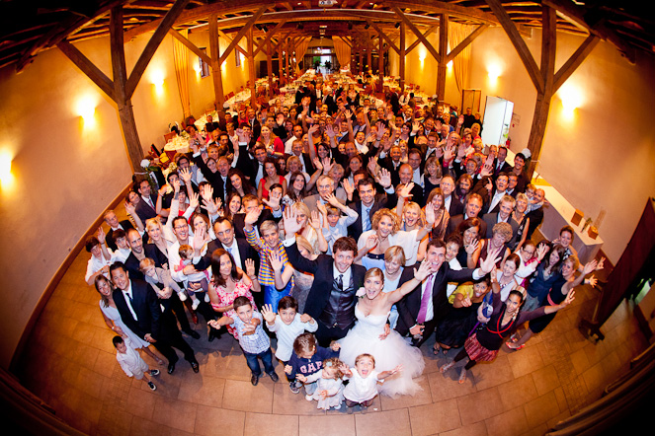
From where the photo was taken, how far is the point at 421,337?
339 centimetres

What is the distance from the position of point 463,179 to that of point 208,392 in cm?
368

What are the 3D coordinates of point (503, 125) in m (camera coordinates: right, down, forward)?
(5.74, -3.01, 10.71)

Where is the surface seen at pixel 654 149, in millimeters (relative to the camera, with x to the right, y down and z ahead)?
(4315, -906, 4332)

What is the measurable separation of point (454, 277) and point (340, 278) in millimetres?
1043

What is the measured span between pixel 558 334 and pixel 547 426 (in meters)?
1.18

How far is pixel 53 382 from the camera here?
3.46 metres

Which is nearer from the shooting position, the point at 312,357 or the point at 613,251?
the point at 312,357

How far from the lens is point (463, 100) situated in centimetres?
1162

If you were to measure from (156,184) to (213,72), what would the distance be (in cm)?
521

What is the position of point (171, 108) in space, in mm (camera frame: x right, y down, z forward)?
(-4937, -3484, 10383)

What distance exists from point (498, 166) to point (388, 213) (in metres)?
2.74

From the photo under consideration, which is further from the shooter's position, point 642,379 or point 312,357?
point 312,357

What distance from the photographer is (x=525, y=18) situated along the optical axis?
6.68m

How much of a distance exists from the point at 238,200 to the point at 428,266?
2.21 metres

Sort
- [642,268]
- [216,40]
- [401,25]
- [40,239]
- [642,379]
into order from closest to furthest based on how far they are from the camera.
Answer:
[642,379]
[642,268]
[40,239]
[216,40]
[401,25]

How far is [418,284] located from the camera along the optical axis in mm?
2697

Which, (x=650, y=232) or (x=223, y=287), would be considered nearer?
(x=223, y=287)

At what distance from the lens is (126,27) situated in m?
7.11

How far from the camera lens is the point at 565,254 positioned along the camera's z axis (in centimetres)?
326

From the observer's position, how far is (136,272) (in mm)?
3289

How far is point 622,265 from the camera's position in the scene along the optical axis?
370cm

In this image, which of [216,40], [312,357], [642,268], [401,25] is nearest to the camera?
[312,357]
